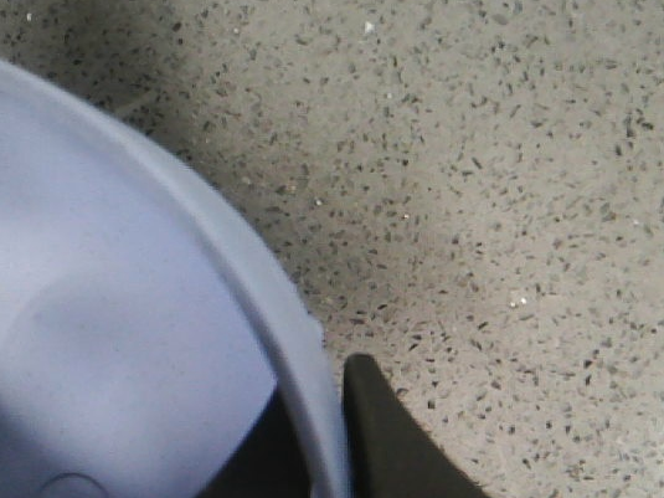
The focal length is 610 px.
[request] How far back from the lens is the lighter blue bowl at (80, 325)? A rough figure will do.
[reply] About 15 cm.
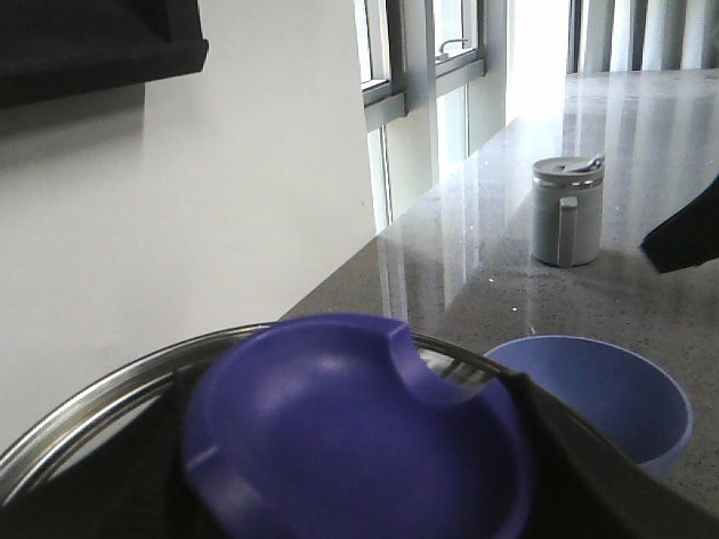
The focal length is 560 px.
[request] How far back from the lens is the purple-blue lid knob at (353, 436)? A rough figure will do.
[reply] About 9 cm.
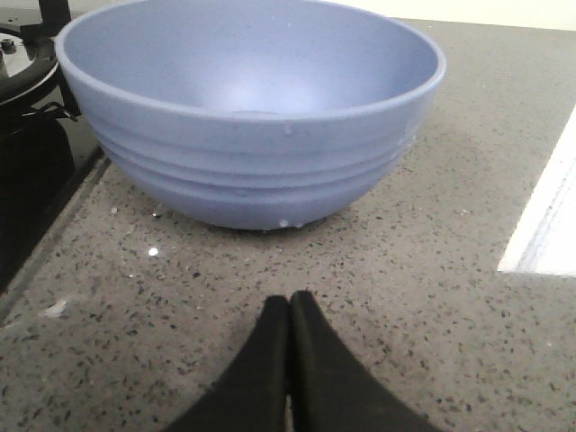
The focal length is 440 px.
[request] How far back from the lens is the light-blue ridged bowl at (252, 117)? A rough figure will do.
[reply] About 12 cm.
